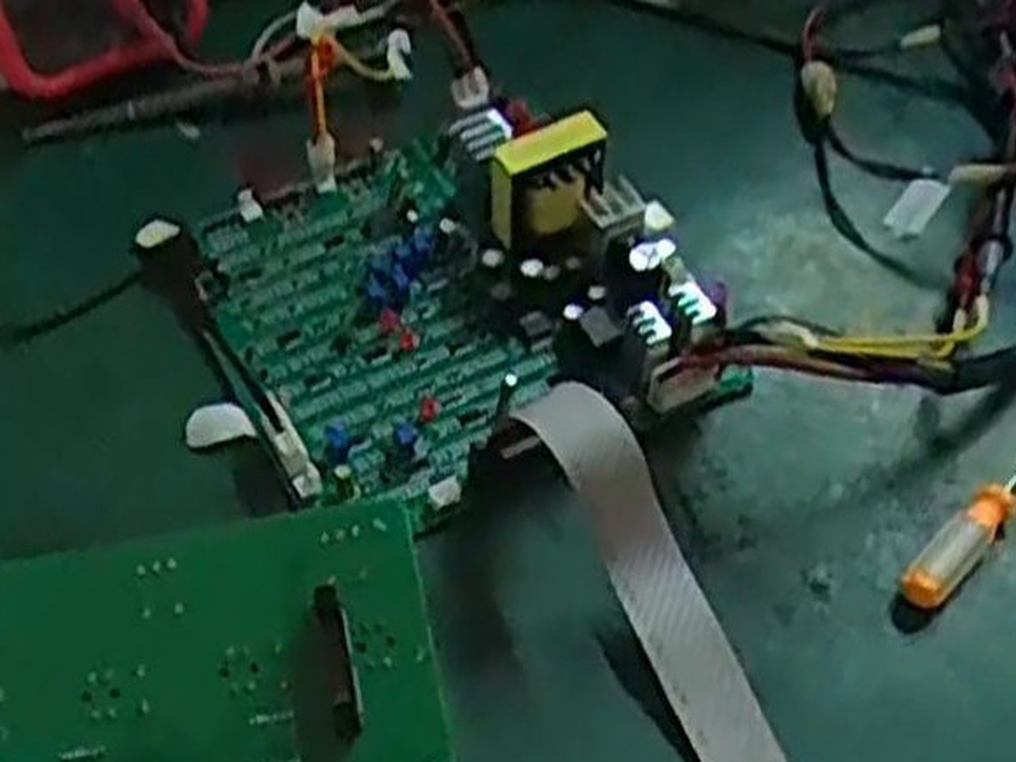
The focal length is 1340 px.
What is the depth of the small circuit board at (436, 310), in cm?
51.2
